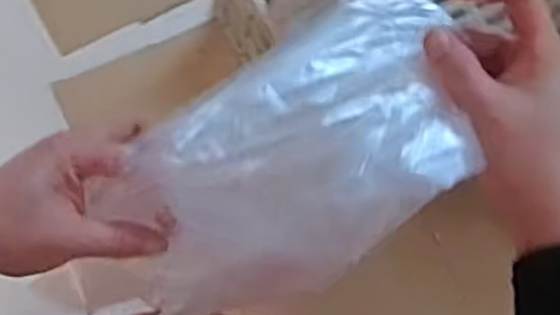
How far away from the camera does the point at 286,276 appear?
1.527ft

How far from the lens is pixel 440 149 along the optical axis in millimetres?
447

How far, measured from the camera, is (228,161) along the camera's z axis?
0.452 metres

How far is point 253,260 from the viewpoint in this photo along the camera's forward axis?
1.526 ft

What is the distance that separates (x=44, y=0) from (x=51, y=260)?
4.122 ft

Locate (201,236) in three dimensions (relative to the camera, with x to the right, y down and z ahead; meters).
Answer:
(-0.043, 0.043, 0.462)

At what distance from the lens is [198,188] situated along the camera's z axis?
45.5 cm

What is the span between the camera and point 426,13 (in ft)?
1.633

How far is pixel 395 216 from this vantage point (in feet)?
1.452

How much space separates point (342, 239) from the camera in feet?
1.490

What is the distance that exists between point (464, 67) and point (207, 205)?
159 millimetres

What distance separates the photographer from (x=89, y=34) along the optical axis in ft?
5.296

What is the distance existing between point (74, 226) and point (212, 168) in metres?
0.079

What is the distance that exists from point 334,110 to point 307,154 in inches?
1.25

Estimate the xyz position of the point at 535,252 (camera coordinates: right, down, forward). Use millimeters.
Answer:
(146, 54, 491)

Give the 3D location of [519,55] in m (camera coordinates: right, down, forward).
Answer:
(0.132, -0.056, 0.475)

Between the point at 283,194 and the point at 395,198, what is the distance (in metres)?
0.059
